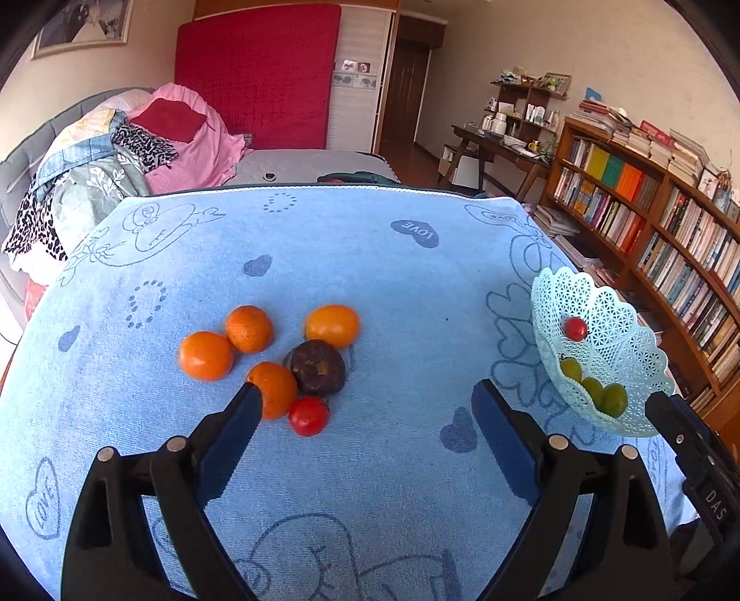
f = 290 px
distance from the tomato at (308, 416) to the spot at (430, 70) - 5.688 metres
foreground pick, the tomato at (308, 416) vs the cloth at (370, 260) - The tomato
sensor-to-dark fruit at (317, 368) distance - 0.189 metres
proximity winner the spot at (430, 70) vs the spot at (169, 381) - The spot at (169, 381)
real distance the dark fruit at (317, 368) to the cloth at (370, 260) - 0.164 metres
foreground pick, the spot at (373, 512) vs the spot at (452, 150) - The spot at (373, 512)
the spot at (218, 438) camera depth - 0.072 metres
estimated depth of the spot at (521, 430) - 0.074 metres
